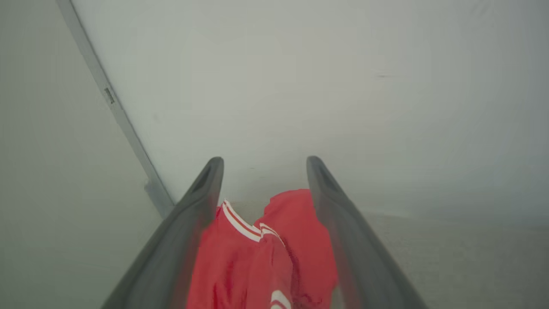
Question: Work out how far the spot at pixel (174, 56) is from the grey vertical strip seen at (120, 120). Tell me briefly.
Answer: Best guess: 25.3 centimeters.

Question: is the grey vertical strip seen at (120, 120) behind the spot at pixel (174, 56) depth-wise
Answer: yes

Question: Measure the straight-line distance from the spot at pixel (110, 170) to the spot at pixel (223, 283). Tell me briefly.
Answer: Approximately 51.5 centimeters.

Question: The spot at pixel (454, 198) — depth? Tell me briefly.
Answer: Looks like 42.8 centimeters.

